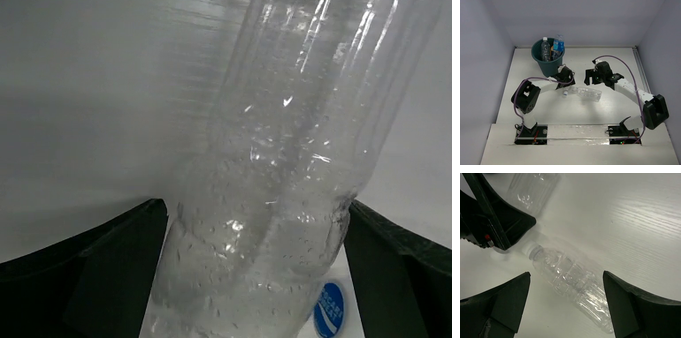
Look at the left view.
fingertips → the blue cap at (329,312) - 6.3 cm.
